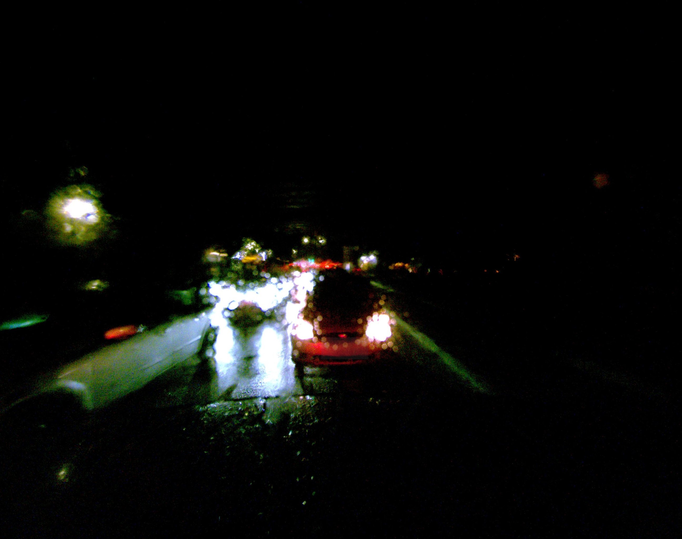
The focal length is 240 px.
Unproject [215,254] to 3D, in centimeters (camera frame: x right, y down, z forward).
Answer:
(-1231, -173, 2326)

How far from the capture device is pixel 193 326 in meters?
3.85

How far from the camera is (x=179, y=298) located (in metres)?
3.97

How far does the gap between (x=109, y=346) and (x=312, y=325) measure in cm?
230

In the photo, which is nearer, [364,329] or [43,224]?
[364,329]

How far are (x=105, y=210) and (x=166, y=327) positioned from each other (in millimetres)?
14985

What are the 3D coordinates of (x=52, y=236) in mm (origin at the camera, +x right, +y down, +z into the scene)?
(-11990, -1488, 9903)

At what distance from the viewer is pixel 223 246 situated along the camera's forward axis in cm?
2488

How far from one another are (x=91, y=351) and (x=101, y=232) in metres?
14.0

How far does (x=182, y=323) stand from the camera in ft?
12.1

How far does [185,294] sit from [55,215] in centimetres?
1131

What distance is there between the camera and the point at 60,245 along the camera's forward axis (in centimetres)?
1017

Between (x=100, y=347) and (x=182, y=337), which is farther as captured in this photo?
(x=182, y=337)

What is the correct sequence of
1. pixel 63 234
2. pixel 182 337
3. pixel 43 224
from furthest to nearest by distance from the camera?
pixel 63 234 → pixel 43 224 → pixel 182 337

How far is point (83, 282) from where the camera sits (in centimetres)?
1110

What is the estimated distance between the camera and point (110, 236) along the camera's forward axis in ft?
41.0

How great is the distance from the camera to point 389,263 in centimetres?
7405

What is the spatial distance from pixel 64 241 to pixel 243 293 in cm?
918

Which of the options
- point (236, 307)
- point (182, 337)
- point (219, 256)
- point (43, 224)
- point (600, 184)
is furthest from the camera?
point (219, 256)

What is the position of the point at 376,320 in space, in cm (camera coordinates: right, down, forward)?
(58, 80, 402)

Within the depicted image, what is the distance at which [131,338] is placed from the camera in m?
2.64

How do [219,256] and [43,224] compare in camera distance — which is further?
[219,256]

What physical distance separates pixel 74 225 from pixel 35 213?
54.2 inches
